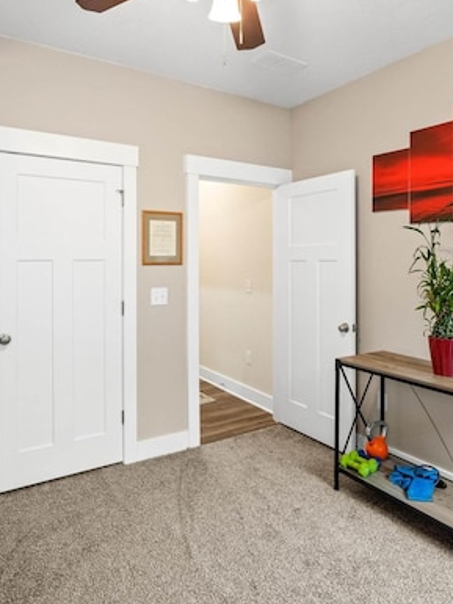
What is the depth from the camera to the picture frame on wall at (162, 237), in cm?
316.8
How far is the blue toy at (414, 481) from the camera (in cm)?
241.6
